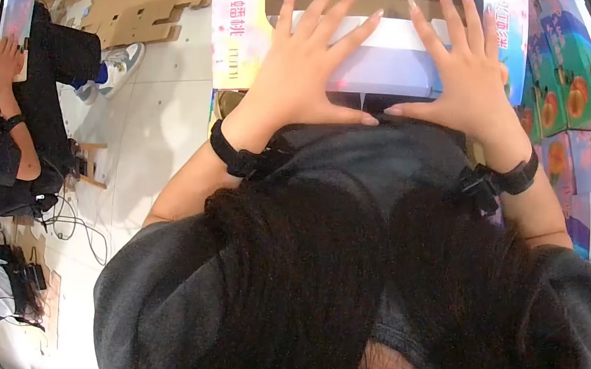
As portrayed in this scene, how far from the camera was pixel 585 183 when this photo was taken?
1.218 feet

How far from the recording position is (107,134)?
3.490 ft

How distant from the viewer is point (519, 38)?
0.829ft

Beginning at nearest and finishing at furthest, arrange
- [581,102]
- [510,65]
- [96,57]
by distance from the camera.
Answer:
[510,65], [581,102], [96,57]

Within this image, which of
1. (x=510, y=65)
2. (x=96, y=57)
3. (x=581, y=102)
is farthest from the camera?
(x=96, y=57)

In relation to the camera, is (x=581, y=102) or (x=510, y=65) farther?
(x=581, y=102)

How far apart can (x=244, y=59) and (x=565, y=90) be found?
1.949 feet

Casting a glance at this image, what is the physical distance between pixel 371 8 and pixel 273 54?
0.171m

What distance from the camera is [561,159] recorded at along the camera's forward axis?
415mm

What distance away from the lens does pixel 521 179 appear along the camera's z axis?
9.98 inches

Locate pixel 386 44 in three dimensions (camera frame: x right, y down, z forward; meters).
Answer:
(0.104, -0.162, 0.305)

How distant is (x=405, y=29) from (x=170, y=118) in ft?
3.085

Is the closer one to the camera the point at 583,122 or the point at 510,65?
the point at 510,65

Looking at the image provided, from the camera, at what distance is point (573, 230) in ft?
1.275

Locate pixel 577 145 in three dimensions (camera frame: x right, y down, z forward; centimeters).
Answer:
(54.5, -5.6, 37.9)

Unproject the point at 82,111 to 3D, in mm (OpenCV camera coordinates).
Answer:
(-1013, -302, 1102)

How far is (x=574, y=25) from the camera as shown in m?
0.303

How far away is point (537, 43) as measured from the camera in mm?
443

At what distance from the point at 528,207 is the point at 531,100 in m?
0.431

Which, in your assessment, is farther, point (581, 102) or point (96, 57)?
point (96, 57)

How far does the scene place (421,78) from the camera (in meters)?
0.302

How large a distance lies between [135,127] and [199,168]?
0.916 m

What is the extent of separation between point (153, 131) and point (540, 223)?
3.811 feet
